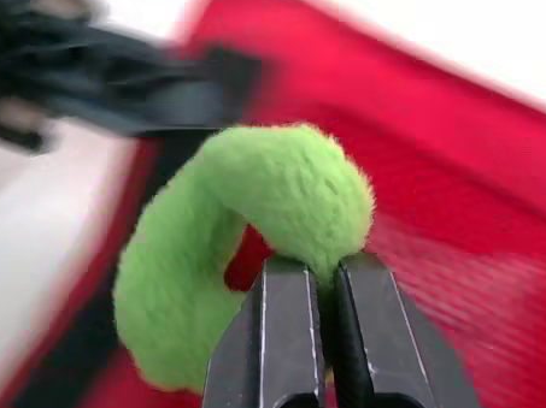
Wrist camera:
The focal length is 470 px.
How far away from the viewer does the point at x=266, y=340 sit? (in inches)
2.5

Tell me the distance from the viewpoint to the point at x=223, y=340. (in inches)
2.6

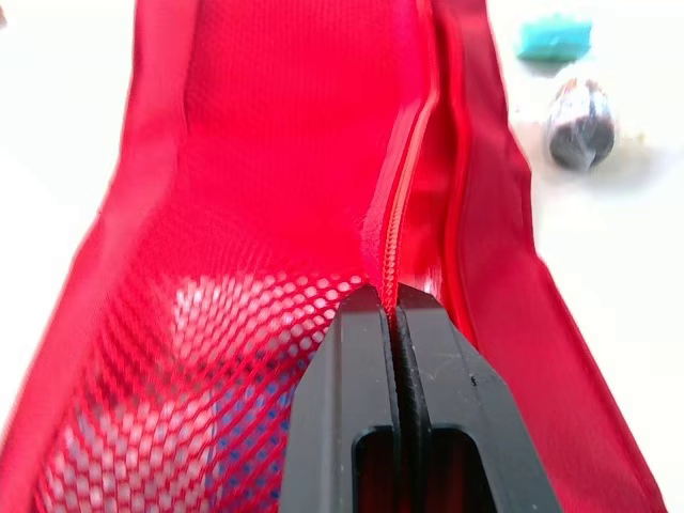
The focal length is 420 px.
How far away from the viewer does the point at x=545, y=246 sit? (in inches)
7.1

Tell me the distance from the viewpoint to the teal packet at x=552, y=37. (in inches)
10.0

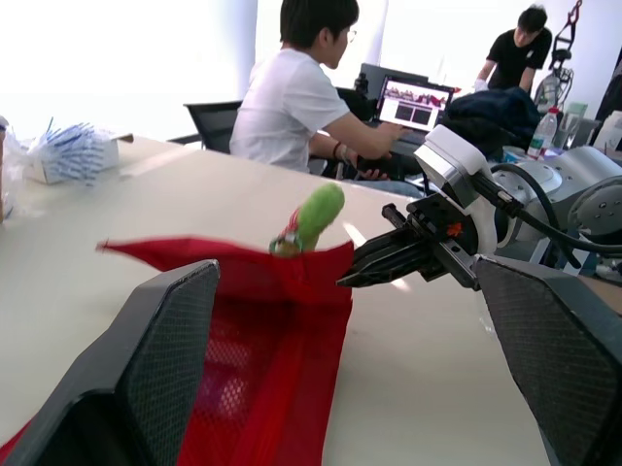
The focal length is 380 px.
How far away from the viewer does the charm at x=313, y=216 sit? (in inches)
9.7

Tell me the distance from the viewpoint to the point at x=448, y=258. (in inches)
11.4

